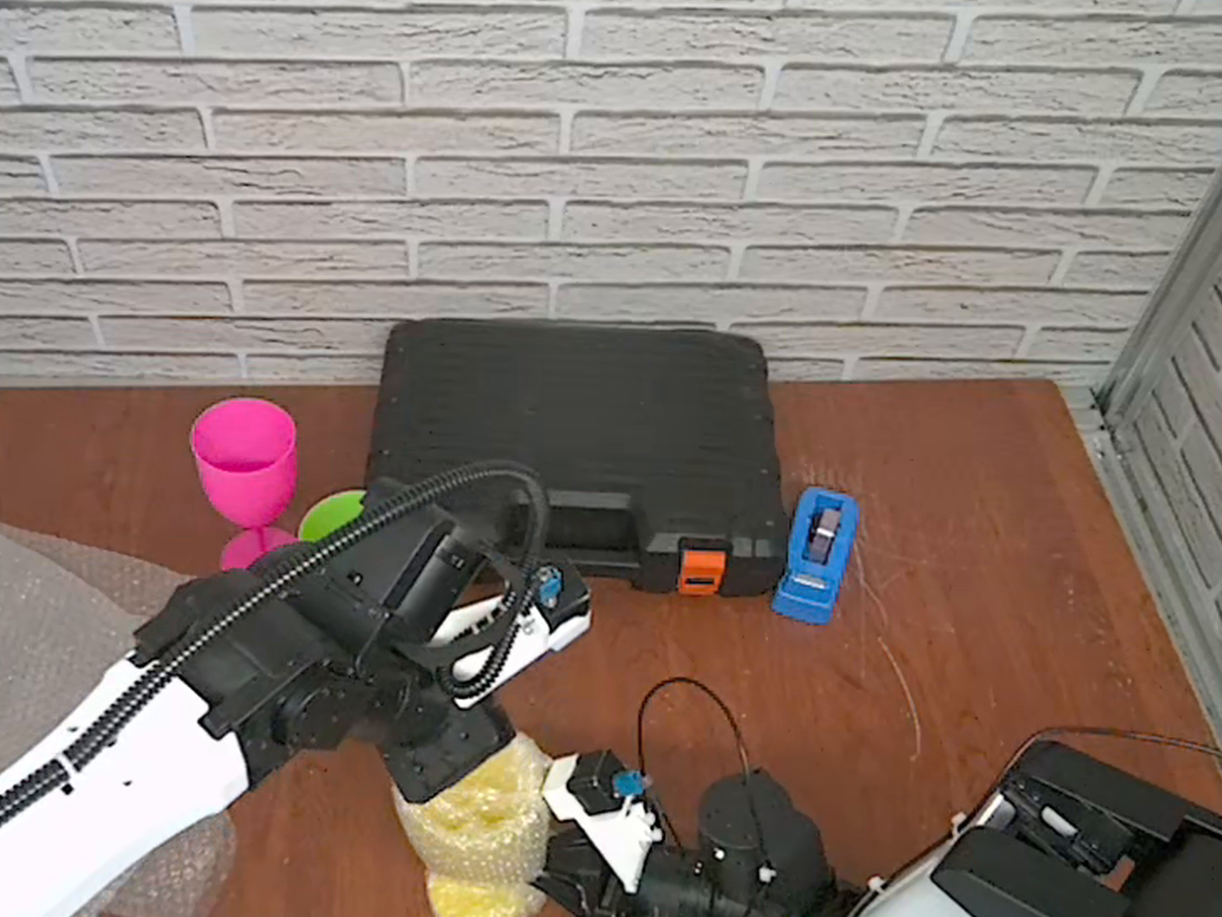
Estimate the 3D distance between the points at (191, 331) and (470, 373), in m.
0.29
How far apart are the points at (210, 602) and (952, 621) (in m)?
0.76
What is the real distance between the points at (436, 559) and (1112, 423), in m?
0.97
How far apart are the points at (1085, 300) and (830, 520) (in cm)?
37.6
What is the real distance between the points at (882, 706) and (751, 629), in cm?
12.4
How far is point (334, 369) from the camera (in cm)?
124.7
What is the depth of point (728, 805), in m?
0.74
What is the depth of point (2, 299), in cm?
118.8
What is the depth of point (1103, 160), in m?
1.06
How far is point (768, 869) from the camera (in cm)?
70.3
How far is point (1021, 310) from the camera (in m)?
1.20
